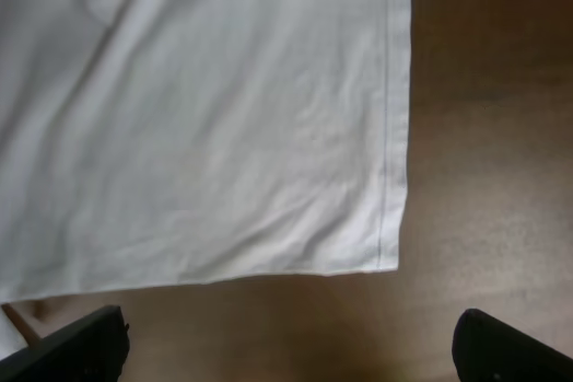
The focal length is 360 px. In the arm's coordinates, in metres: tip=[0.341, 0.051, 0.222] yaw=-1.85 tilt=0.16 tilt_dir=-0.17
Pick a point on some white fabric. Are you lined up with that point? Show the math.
White fabric: at (175, 132)
Where the gripper would land: (295, 165)
Offset right in the image ~ -0.107 m
Offset up in the image ~ 0.029 m
Image right, in the arm's axes = (cos(yaw), sin(yaw)) = (cos(-1.85), sin(-1.85)) = (-0.276, -0.961)
Image up, in the arm's axes = (-sin(yaw), cos(yaw)) = (0.961, -0.276)
Move = offset right * image right + offset up * image up = -0.107 * (-0.276, -0.961) + 0.029 * (0.961, -0.276) = (0.057, 0.095) m
Goal = tip + move = (0.341, 0.051) + (0.057, 0.095) = (0.398, 0.146) m
Distance to move = sqrt(0.057**2 + 0.095**2) = 0.111 m
Lined up (within 0.02 m)? 0.111 >= 0.02, so no
